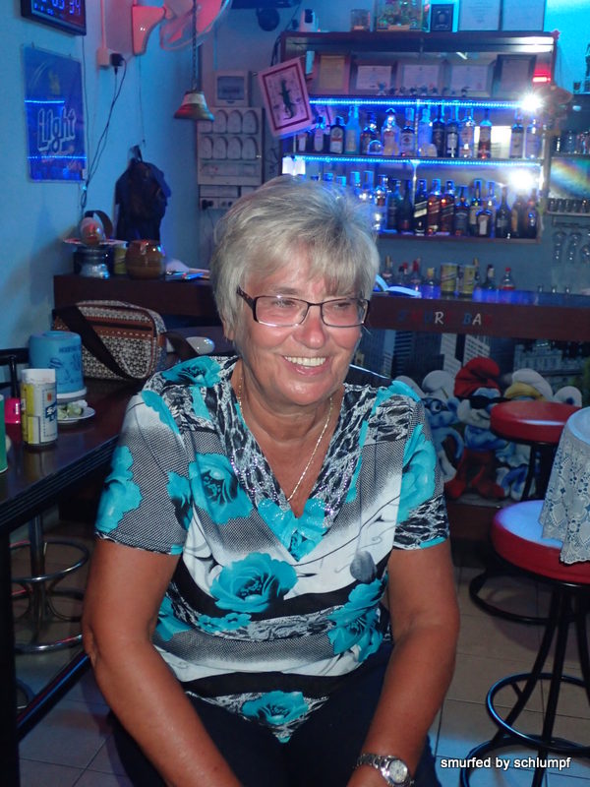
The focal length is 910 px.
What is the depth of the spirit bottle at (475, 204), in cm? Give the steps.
Edge pixels: (477, 179), (472, 236)
Actual size ≈ 33.1 cm
Size in pixels = √((477 − 472)² + (236 − 179)²) = 57 px
Depth = focal length × actual size / size in pixels = 910 × 33.1 / 57 = 528.4 cm
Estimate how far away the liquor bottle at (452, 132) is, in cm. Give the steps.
Edge pixels: (454, 106), (454, 158)
Actual size ≈ 27.6 cm
Size in pixels = 158 − 106 = 52 px
Depth = focal length × actual size / size in pixels = 910 × 27.6 / 52 = 483.0 cm
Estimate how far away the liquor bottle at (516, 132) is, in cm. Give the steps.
Edge pixels: (519, 111), (516, 158)
Actual size ≈ 26.7 cm
Size in pixels = √((519 − 516)² + (158 − 111)²) = 47 px
Depth = focal length × actual size / size in pixels = 910 × 26.7 / 47 = 517.0 cm
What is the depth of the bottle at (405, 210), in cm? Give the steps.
Edge pixels: (406, 180), (403, 234)
Actual size ≈ 30.0 cm
Size in pixels = √((406 − 403)² + (234 − 180)²) = 54 px
Depth = focal length × actual size / size in pixels = 910 × 30.0 / 54 = 505.6 cm
